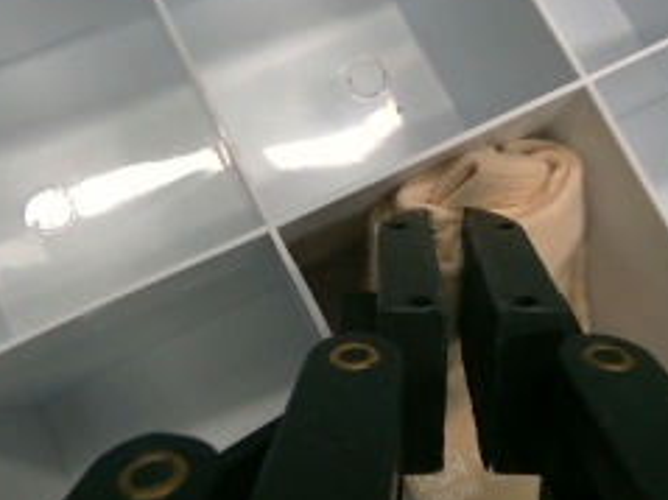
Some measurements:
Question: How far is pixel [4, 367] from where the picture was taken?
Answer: approx. 99 mm

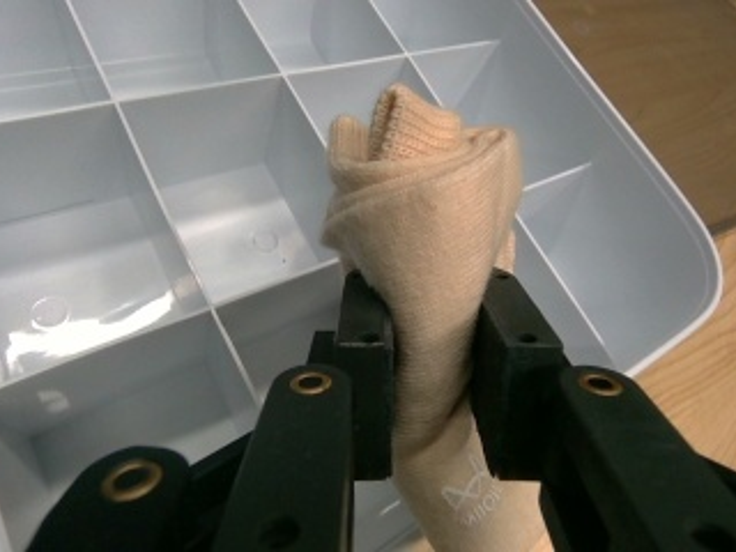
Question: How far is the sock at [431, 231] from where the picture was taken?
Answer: approx. 80 mm

